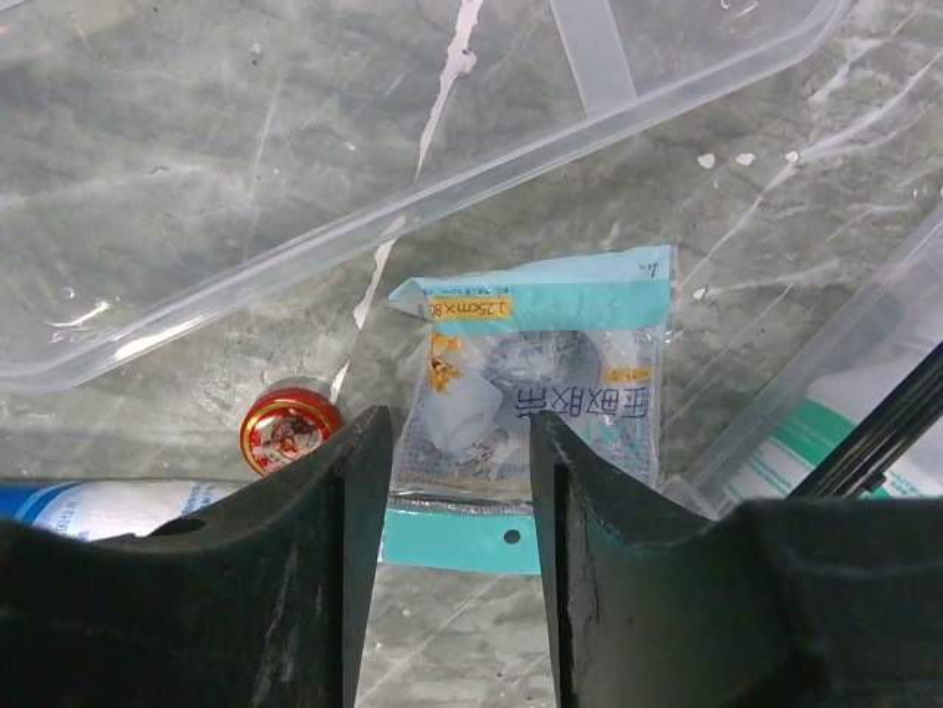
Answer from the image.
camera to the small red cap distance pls Approximately 14.9 centimetres.
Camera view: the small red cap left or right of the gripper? Left.
